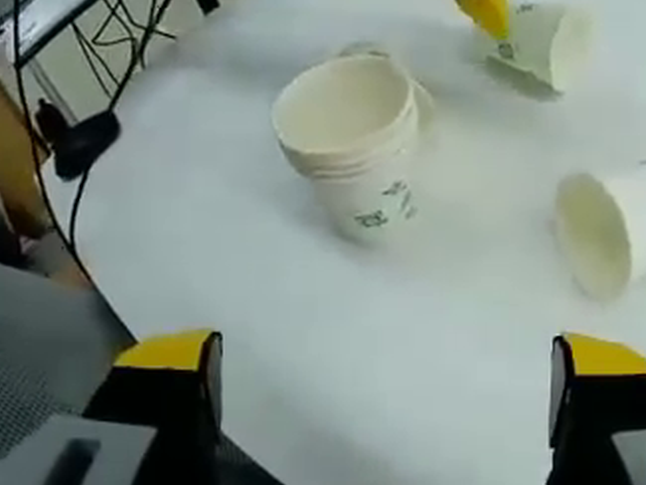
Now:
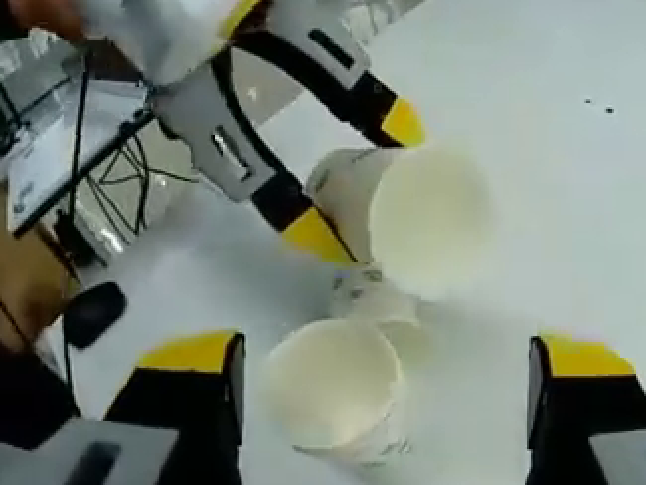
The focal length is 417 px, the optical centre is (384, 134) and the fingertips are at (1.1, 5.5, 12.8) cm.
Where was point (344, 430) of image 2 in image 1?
[347, 134]
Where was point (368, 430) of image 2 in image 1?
[373, 148]
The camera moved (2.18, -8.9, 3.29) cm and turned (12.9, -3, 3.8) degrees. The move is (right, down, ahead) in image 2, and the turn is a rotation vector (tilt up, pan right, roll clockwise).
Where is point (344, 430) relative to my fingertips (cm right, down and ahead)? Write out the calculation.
In image 1: (347, 134)
Lens distortion: too large to triangulate
Estimated depth ≈ 15.9 cm
Right of the camera ≈ -1.9 cm
Down from the camera ≈ 13.9 cm
From the fingertips = (right, down, depth) − fingertips = (-1.9, 13.9, 15.9) − (1.1, 5.5, 12.8) = (-3.0, 8.4, 3.1) cm
If I closed now, would that point be between the fingertips? no
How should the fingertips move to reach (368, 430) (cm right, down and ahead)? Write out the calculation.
In image 1: (373, 148)
Lens distortion: too large to triangulate
Estimated depth ≈ 15.6 cm
Right of the camera ≈ -0.7 cm
Down from the camera ≈ 13.6 cm
From the fingertips = (right, down, depth) − fingertips = (-0.7, 13.6, 15.6) − (1.1, 5.5, 12.8) = (-1.8, 8.1, 2.8) cm
If I closed now, would that point be between the fingertips? no
